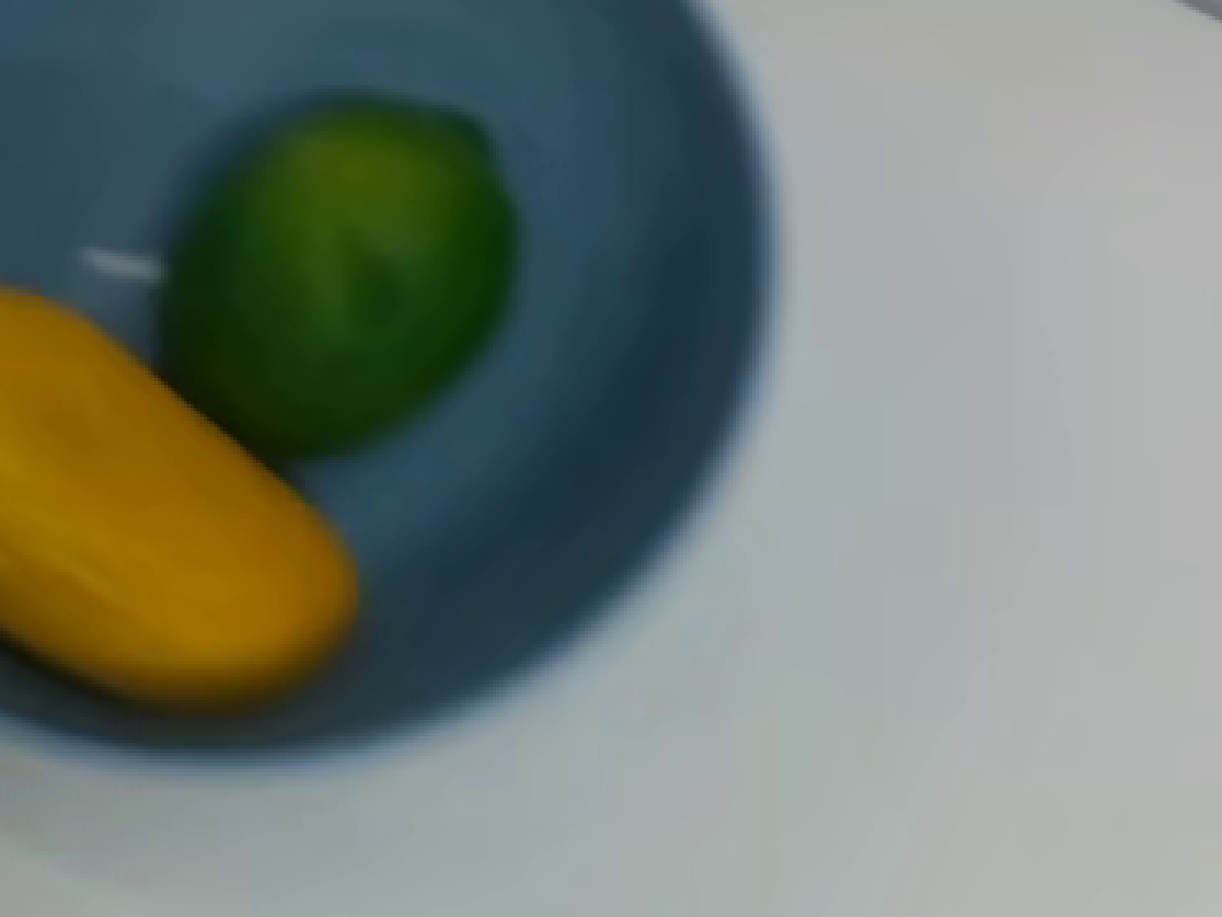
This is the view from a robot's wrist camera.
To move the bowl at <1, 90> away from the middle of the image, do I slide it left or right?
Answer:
Left
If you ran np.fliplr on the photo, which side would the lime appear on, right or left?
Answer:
Right
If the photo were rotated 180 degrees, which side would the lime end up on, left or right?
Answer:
Right
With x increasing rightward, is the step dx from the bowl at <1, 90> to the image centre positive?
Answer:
Yes
